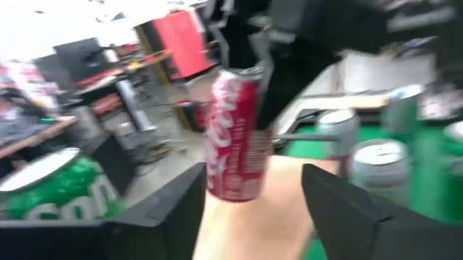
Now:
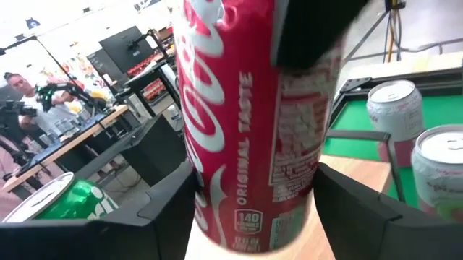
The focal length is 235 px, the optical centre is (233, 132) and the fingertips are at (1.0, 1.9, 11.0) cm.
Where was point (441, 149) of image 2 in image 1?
[372, 156]
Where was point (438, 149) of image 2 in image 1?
[370, 156]
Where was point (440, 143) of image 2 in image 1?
[372, 151]
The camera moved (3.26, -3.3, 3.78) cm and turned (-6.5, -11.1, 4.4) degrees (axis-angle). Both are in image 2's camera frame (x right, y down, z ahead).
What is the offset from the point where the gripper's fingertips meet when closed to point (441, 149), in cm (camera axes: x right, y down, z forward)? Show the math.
Match in image 1: (372, 156)
Lens distortion: small
Corrected for the turn = (372, 156) rotated by (6.5, 11.1, -4.4) degrees = (442, 117)
Parallax in y = 117 − 149 = -32 px
Pixels from centre = 117 − 132 = -15 px
Depth = (focal length × move down − pixels from centre × move ahead) ÷ parallax = (235 × (-3.3) − (-15) × 3.78) ÷ (-32) = (-775.5 − (-56.7)) ÷ (-32) = -718.8 ÷ (-32) = 22.5 cm
Right of the camera ≈ 20.2 cm
Down from the camera ≈ 1.7 cm
Offset = (right, down, depth) − fingertips = (20.2, 1.7, 22.5) − (1.0, 1.9, 11.0) = (19.2, -0.2, 11.5) cm
Between the fingers? no
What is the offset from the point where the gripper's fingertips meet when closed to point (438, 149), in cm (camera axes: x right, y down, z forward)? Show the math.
Match in image 1: (370, 156)
Lens distortion: small
Corrected for the turn = (370, 156) rotated by (6.5, 11.1, -4.4) degrees = (440, 117)
Parallax in y = 117 − 149 = -32 px
Pixels from centre = 117 − 132 = -15 px
Depth = (focal length × move down − pixels from centre × move ahead) ÷ parallax = (235 × (-3.3) − (-15) × 3.78) ÷ (-32) = (-775.5 − (-56.7)) ÷ (-32) = -718.8 ÷ (-32) = 22.5 cm
Right of the camera ≈ 19.9 cm
Down from the camera ≈ 1.7 cm
Offset = (right, down, depth) − fingertips = (19.9, 1.7, 22.5) − (1.0, 1.9, 11.0) = (18.9, -0.2, 11.5) cm
Between the fingers? no
